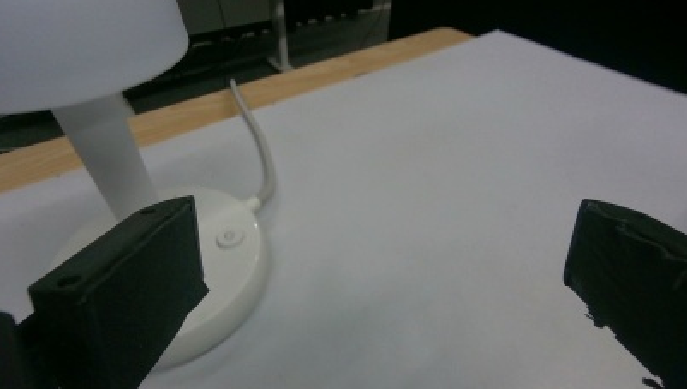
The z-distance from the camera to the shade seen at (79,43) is 0.115 meters.
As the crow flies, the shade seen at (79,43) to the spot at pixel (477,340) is 0.225 meters.
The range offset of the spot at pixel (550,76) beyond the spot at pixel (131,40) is 0.337 meters.
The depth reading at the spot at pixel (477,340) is 0.209 meters.
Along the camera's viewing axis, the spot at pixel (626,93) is 0.431 meters out.
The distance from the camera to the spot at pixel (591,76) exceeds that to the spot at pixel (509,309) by 0.238 meters.
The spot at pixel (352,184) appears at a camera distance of 0.305 meters.
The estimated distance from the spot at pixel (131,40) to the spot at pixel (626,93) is 0.511 meters.
